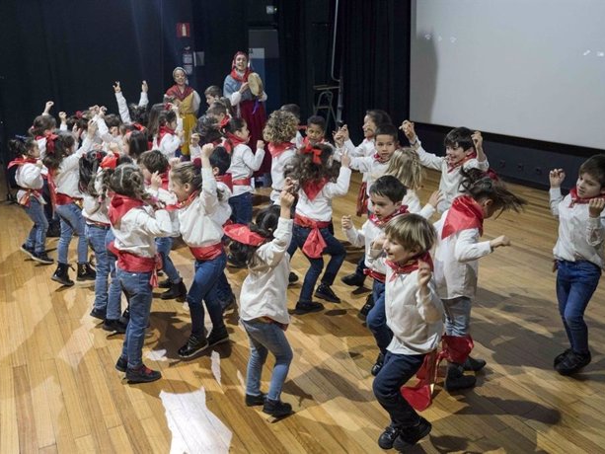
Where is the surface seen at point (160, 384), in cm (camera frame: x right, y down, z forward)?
(-77, 85, 309)

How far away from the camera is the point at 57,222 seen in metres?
5.89

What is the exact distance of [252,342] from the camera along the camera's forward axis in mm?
2720

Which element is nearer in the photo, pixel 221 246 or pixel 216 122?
pixel 221 246

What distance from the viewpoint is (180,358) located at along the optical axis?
11.0 ft

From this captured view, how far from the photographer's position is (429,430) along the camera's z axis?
97.7 inches

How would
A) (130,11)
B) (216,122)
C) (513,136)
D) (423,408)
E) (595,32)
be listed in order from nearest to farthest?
(423,408) → (216,122) → (595,32) → (513,136) → (130,11)

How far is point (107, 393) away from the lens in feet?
9.92

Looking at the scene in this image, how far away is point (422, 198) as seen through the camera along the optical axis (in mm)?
6726

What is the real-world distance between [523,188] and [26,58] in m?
7.15

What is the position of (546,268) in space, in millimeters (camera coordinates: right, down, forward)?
(1945, 335, 4506)

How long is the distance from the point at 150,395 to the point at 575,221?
7.69 ft

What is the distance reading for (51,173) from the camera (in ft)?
14.2

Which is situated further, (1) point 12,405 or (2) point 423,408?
(1) point 12,405

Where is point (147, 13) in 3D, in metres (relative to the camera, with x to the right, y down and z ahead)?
(-2.42, -3.34, 8.90)

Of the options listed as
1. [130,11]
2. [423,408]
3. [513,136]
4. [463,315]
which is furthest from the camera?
[130,11]

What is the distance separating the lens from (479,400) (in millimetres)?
2855

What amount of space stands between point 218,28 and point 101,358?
6.63 metres

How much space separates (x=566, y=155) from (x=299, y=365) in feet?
15.4

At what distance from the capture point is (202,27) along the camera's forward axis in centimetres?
881

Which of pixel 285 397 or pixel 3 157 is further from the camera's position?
pixel 3 157

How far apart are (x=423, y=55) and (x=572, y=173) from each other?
2919 millimetres

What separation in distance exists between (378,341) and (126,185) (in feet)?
4.93
